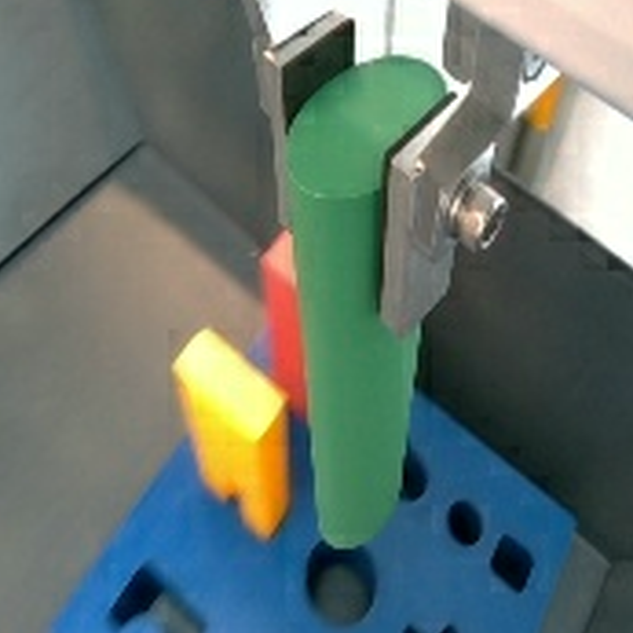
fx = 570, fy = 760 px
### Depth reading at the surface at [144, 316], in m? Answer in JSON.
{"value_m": 0.475}

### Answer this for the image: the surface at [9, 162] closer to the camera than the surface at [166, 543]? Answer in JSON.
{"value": false}

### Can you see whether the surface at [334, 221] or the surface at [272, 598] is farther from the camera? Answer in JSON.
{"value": "surface at [272, 598]"}

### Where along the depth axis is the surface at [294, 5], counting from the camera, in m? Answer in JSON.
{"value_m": 0.139}

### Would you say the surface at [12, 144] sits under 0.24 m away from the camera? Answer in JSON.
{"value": false}

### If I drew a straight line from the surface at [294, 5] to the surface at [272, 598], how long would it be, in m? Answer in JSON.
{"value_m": 0.261}

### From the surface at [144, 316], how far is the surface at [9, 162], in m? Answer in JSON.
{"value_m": 0.157}

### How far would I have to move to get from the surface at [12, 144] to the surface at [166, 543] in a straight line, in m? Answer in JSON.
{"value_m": 0.315}

